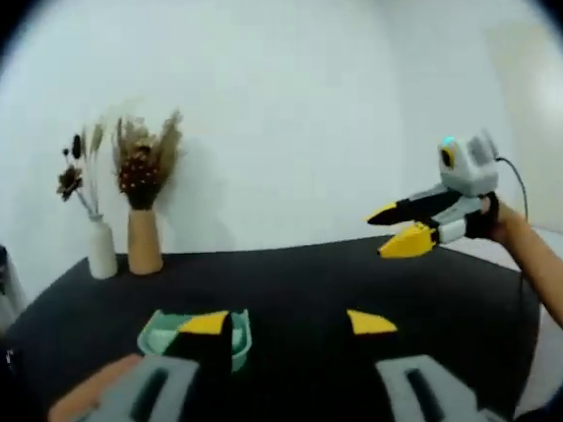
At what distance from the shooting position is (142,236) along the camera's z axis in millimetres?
365

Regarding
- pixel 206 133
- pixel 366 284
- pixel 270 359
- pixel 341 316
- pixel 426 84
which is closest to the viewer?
pixel 270 359

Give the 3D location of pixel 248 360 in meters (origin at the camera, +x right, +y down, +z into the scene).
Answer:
(-0.039, 0.171, 0.191)

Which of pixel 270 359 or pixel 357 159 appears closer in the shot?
pixel 270 359

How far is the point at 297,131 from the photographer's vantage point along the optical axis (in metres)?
0.615

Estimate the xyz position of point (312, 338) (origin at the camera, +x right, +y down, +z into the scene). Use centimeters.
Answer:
(4.0, 16.9, 23.4)

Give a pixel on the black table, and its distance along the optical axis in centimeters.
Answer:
(298, 282), 40.7 centimeters

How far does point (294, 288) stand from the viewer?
379mm

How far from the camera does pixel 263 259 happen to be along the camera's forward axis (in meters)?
0.536

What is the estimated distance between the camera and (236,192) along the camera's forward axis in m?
0.576

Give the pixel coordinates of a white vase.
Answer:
[101, 249]

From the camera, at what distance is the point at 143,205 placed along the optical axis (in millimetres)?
374

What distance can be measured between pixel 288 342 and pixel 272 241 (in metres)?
0.415

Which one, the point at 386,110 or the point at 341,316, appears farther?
the point at 386,110

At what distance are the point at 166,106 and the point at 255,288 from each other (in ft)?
1.741

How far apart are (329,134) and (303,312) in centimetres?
56.6

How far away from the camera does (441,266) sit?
0.442 metres

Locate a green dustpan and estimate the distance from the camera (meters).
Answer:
[160, 333], 0.190 meters

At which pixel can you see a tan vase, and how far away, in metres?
(144, 241), 0.368 metres

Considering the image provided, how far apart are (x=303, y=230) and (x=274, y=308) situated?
1.243ft

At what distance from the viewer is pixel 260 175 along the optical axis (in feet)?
1.948
